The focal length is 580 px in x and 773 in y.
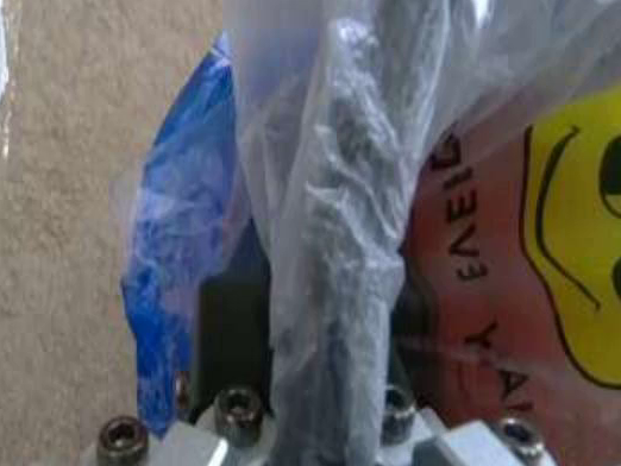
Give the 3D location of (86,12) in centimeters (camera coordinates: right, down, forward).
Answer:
(-16.5, -12.2, 41.2)

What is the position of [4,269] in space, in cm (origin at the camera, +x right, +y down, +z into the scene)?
(-18.4, 1.6, 32.6)

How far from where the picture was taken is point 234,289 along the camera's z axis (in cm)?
11.6

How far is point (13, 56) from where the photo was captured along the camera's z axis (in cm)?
36.3

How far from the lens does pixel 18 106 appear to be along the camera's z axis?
0.36 m

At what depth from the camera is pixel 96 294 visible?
364mm

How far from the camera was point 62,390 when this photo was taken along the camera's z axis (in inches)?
13.09

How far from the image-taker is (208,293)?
0.380ft

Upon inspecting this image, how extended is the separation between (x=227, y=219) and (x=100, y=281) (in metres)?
0.24

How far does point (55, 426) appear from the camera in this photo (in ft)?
1.06

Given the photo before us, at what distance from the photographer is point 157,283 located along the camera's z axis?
16.1cm

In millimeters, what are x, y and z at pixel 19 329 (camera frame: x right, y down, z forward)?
(-173, 43, 323)

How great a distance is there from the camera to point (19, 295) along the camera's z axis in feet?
1.08
